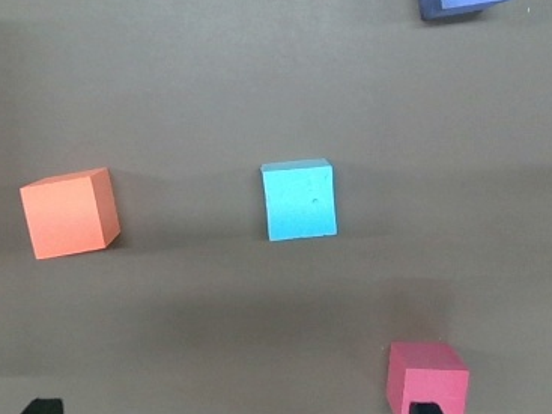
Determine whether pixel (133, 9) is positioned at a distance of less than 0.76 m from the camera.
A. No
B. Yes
B. Yes
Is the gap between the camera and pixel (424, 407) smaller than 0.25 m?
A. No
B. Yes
B. Yes
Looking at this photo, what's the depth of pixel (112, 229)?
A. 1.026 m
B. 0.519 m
B. 0.519 m
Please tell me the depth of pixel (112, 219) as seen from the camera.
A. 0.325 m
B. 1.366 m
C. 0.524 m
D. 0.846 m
C. 0.524 m
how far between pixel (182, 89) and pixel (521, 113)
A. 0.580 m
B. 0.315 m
B. 0.315 m
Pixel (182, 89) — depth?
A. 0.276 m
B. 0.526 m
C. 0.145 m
B. 0.526 m
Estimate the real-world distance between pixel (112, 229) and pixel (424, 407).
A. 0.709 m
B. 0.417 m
B. 0.417 m
